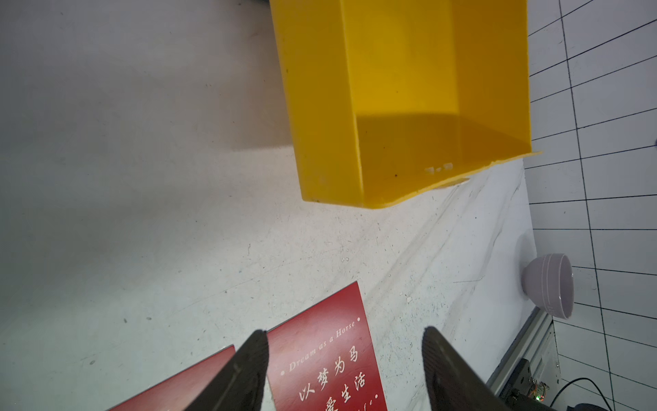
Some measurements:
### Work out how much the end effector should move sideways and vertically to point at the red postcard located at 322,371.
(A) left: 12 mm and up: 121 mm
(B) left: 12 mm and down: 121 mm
(B)

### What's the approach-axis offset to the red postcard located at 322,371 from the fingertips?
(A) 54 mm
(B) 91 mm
(A)

